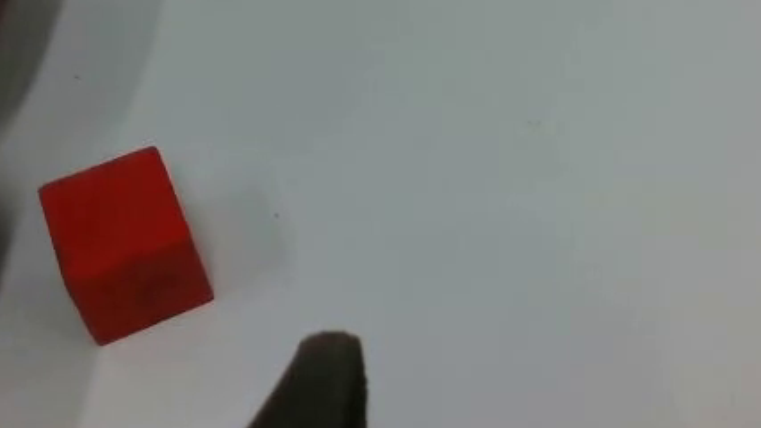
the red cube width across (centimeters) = 4.6
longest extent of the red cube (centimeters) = 6.5
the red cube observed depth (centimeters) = 39.9
